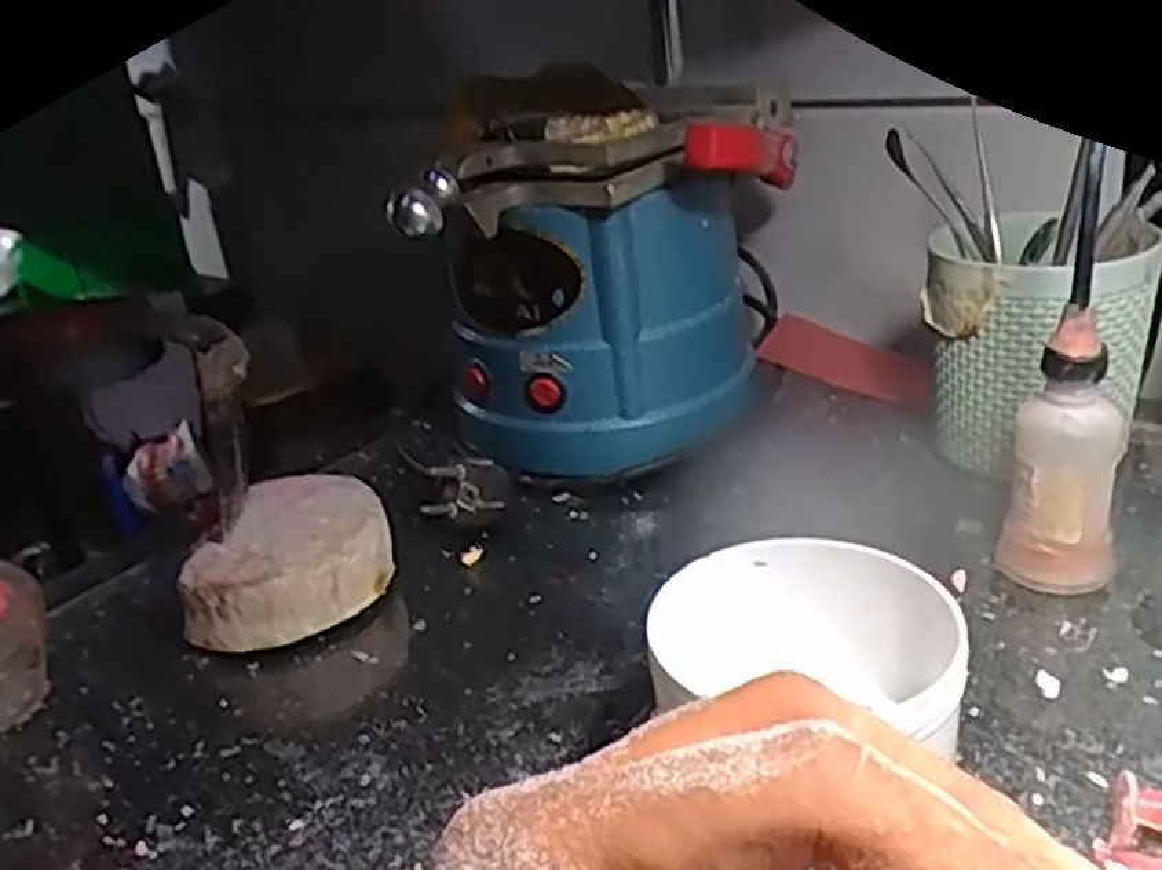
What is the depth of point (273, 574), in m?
0.44
